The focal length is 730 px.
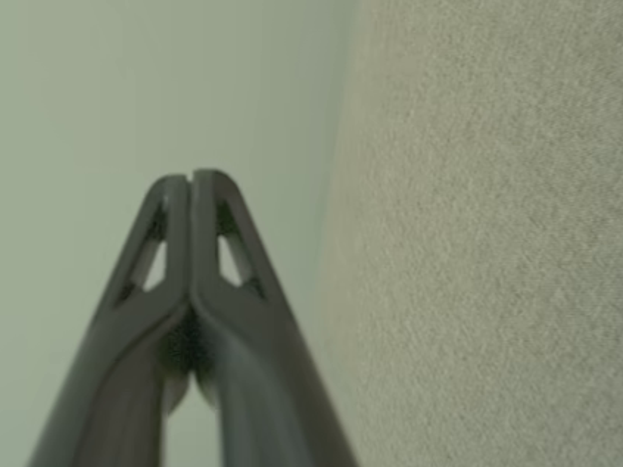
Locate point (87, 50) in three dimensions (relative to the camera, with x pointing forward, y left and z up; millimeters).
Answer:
(651, 209, 171)

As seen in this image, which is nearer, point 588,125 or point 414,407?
point 588,125

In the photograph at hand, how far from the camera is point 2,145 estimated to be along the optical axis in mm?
693

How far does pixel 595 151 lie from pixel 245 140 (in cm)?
56.2

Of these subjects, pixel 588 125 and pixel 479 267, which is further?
pixel 479 267

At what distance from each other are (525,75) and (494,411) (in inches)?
4.58

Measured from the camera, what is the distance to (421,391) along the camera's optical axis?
0.34 meters

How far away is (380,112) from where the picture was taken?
0.36 m

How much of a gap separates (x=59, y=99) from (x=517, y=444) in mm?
552

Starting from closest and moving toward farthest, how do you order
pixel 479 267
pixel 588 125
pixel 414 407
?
pixel 588 125 → pixel 479 267 → pixel 414 407

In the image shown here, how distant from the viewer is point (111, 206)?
0.77 m

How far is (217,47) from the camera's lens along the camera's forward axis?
26.56 inches

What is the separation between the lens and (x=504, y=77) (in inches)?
9.57

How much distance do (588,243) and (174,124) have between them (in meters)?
0.56

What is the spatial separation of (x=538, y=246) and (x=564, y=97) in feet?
0.15

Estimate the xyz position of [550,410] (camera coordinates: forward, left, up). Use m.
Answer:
(0.242, -0.069, -0.051)

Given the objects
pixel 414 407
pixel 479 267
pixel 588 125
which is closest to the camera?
pixel 588 125

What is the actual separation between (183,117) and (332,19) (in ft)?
0.57

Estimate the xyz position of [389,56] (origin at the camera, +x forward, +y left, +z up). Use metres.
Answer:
(0.345, -0.036, 0.082)

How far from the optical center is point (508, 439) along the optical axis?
267 mm

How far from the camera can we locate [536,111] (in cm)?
22.9

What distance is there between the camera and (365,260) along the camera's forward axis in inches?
15.69
